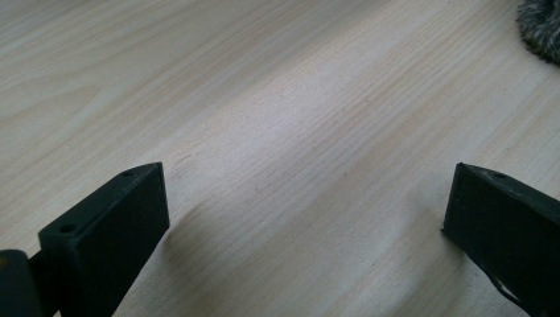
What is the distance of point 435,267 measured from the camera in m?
0.094

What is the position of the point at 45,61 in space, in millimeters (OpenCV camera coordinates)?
(-116, -48, 141)

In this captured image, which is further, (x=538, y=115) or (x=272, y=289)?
(x=538, y=115)

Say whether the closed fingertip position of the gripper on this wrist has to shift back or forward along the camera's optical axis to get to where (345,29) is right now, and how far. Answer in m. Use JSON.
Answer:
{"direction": "forward", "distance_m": 0.031}

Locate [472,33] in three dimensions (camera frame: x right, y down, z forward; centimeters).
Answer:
(9.6, -6.1, 14.0)

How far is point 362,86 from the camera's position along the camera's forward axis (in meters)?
0.127

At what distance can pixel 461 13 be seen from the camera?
0.478ft

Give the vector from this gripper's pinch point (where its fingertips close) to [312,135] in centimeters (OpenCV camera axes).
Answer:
(0.3, -1.6, 0.5)

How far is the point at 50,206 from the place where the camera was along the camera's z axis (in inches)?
4.18

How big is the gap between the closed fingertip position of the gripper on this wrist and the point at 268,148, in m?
0.018

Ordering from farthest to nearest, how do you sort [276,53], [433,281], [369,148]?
[276,53]
[369,148]
[433,281]

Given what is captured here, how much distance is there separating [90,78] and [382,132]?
0.444 feet

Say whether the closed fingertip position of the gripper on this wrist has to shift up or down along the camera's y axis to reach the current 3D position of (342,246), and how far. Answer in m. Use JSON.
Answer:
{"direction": "down", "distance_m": 0.024}

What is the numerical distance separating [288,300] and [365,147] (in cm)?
6.3

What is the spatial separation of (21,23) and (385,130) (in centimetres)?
19.7

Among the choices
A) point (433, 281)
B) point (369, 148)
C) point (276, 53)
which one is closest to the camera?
point (433, 281)

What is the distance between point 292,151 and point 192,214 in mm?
45

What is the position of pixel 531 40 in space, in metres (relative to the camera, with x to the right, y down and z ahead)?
(0.118, -0.055, 0.133)

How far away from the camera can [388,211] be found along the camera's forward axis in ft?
0.336

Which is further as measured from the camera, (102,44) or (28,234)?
(102,44)

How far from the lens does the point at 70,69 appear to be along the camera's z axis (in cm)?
13.8

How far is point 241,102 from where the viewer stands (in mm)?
125

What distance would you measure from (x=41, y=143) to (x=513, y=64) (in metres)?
0.212

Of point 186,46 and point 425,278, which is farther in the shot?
point 186,46

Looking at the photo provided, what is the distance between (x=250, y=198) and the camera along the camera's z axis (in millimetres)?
106

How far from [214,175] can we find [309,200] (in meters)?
0.037

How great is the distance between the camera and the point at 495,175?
74 mm
